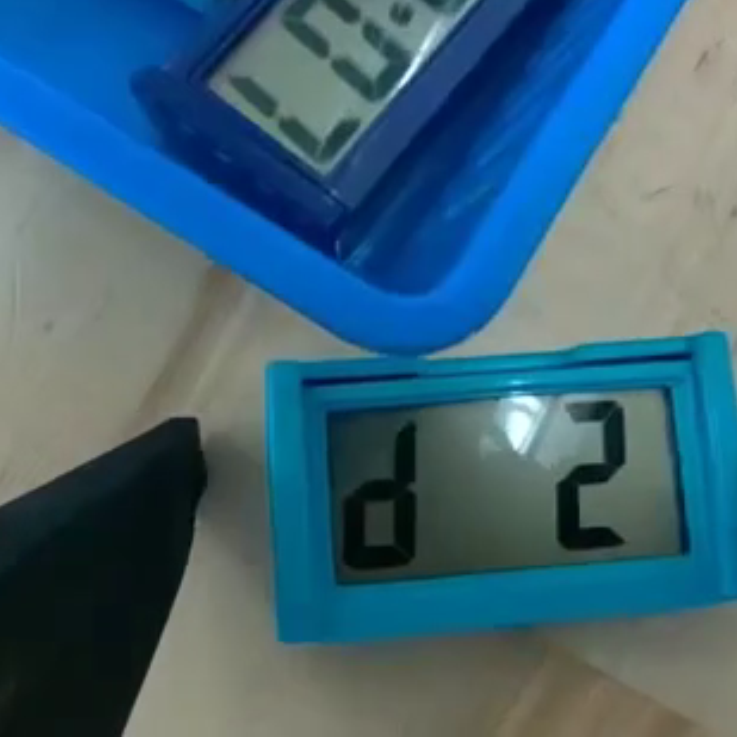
the grey display @ (x=511, y=482) camera distance - 10.2 centimetres
the grey display @ (x=511, y=482) measured width - 2.2 centimetres
the grey display @ (x=511, y=482) len - 4.6 centimetres
